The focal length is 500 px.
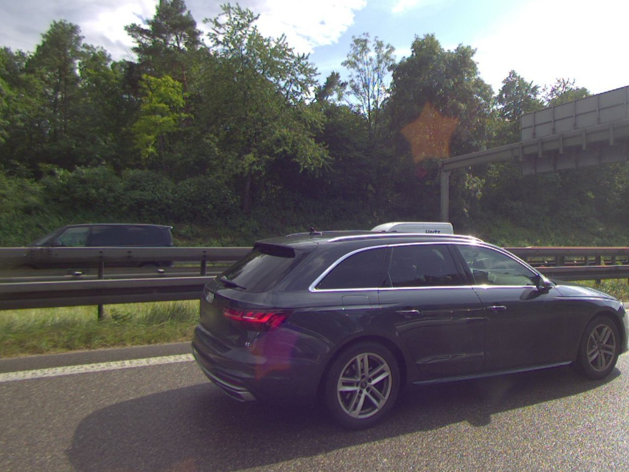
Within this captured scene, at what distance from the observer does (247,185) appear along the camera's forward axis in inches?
1402

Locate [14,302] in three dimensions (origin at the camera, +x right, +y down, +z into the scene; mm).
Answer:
(-3531, 759, 6403)

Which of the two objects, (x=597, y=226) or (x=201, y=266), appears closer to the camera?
(x=201, y=266)

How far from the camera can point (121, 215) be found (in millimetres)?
31729

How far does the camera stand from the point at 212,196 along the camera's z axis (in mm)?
33589

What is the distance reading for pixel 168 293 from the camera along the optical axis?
322 cm

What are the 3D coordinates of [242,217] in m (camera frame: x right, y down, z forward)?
(-4.82, -1.19, 34.83)

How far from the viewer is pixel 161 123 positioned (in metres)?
34.4

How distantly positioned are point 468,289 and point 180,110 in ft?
116

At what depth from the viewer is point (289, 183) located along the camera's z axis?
129ft

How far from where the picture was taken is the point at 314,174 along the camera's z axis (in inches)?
1328

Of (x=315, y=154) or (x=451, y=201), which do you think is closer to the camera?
(x=315, y=154)

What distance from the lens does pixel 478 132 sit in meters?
40.0

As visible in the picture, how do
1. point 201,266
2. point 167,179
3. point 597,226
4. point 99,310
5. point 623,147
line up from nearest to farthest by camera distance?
point 201,266
point 99,310
point 623,147
point 167,179
point 597,226

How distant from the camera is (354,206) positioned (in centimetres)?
3930

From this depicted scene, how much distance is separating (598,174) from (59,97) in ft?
177

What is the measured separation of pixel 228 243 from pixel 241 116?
33.8 m

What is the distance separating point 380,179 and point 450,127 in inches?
294

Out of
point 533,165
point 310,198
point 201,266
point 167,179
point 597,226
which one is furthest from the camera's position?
point 597,226

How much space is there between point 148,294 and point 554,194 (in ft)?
183

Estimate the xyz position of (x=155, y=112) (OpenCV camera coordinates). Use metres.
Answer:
(-10.55, -7.98, 34.76)

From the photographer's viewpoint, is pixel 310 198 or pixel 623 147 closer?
pixel 623 147

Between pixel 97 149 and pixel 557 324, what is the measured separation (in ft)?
126
